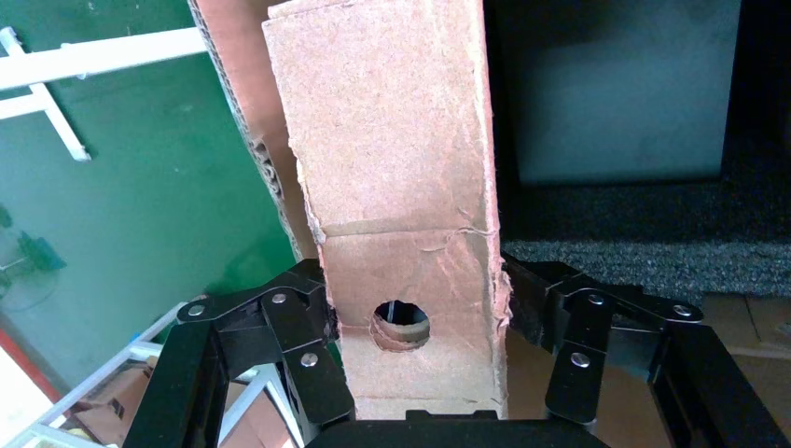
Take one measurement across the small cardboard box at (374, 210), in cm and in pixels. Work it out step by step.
Actual size ~ 5.6 cm
Edges: (308, 217), (496, 199)
Size in the image = sqrt((496 - 308)**2 + (217 - 199)**2) = 189 px
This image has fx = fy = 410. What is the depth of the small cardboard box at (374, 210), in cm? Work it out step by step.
Distance from the camera = focal length * actual size / size in the image = 410 * 5.6 / 189 = 12.1 cm
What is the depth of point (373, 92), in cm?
10.7
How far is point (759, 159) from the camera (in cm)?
30.5
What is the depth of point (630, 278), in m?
0.275
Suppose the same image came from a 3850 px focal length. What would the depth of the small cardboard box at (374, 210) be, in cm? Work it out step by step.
Distance from the camera = focal length * actual size / size in the image = 3850 * 5.6 / 189 = 114.1 cm
